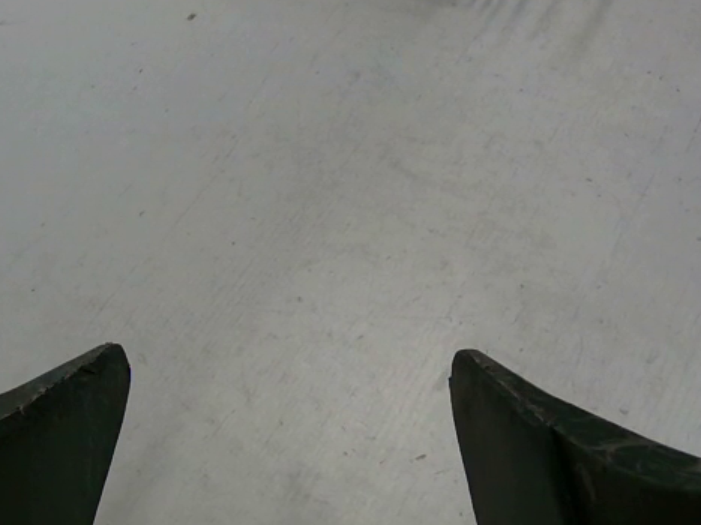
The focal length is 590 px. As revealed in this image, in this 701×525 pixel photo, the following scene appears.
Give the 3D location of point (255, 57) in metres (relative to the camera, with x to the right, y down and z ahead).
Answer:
(-0.063, -0.134, 0.391)

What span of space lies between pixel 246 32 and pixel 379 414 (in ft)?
0.900

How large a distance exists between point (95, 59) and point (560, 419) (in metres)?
0.419

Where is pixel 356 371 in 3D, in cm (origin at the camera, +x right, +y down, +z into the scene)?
(0.3, 5.3, 28.6)

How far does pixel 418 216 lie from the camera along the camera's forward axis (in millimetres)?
321

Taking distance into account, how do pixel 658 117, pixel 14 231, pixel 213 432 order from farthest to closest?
pixel 14 231 → pixel 658 117 → pixel 213 432

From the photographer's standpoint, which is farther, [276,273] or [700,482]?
[276,273]

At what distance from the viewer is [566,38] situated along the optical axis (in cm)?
36.3

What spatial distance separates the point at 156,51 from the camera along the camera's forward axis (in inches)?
16.05

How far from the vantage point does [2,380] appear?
307mm

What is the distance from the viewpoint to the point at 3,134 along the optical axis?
0.392 meters

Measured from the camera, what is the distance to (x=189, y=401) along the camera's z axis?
28.8 cm

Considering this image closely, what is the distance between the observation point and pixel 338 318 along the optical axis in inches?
11.78

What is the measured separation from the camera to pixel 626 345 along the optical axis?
0.276 metres

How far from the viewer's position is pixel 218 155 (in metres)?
0.358

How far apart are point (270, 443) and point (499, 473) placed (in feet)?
0.594

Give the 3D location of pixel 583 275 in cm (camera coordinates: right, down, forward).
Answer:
(11.2, 0.7, 29.4)

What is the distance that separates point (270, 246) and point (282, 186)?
3.9cm

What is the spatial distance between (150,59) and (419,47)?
0.599ft

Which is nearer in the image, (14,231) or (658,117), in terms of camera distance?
(658,117)

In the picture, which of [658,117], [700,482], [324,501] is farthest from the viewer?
[658,117]

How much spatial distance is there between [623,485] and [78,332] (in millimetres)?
306

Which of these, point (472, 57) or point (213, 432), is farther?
point (472, 57)
